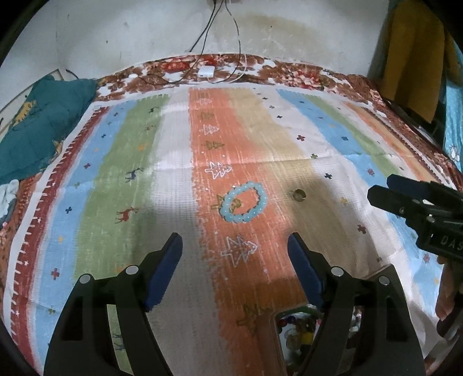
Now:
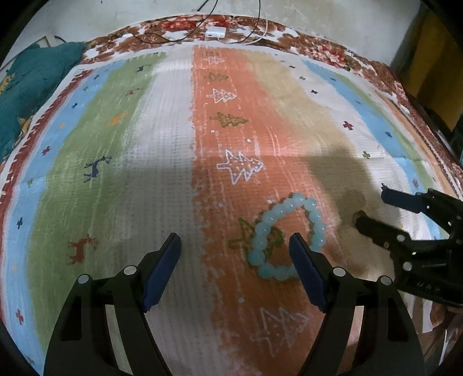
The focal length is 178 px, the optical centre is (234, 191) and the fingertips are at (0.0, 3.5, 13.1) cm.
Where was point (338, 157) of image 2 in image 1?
[287, 160]
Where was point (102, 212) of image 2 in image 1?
[141, 195]
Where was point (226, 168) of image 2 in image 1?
[210, 171]
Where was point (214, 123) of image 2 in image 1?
[203, 148]
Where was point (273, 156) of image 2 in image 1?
[238, 163]
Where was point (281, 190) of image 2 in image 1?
[241, 180]
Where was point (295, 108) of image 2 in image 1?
[260, 132]
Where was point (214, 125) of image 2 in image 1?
[204, 148]
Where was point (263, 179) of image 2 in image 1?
[231, 175]
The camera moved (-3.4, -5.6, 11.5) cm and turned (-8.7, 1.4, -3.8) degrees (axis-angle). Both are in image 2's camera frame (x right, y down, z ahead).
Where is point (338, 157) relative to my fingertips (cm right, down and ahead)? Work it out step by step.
In image 1: (287, 160)
Lens distortion: too large to triangulate
Depth ≈ 18.9 cm
Right of the camera ≈ 12.8 cm
Down from the camera ≈ -4.2 cm
Offset = (right, down, depth) − fingertips = (12.8, -4.2, 18.9) − (0.0, 3.5, 13.1) = (12.8, -7.7, 5.8) cm
Would the fingertips close on that exact spot? no
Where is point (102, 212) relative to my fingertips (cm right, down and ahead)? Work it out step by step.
In image 1: (141, 195)
Lens distortion: too large to triangulate
Depth ≈ 11.6 cm
Right of the camera ≈ -10.8 cm
Down from the camera ≈ 1.7 cm
Offset = (right, down, depth) − fingertips = (-10.8, 1.7, 11.6) − (0.0, 3.5, 13.1) = (-10.8, -1.8, -1.5) cm
Would the fingertips close on that exact spot? no
